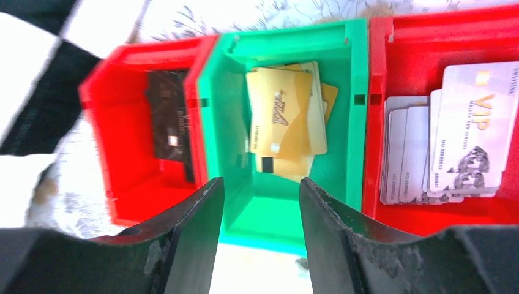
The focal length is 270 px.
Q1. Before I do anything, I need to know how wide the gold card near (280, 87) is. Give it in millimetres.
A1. 54 mm

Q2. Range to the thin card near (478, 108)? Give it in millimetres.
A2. 204 mm

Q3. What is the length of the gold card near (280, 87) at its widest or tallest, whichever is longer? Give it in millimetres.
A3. 85 mm

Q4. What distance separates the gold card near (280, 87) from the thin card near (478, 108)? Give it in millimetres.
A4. 161 mm

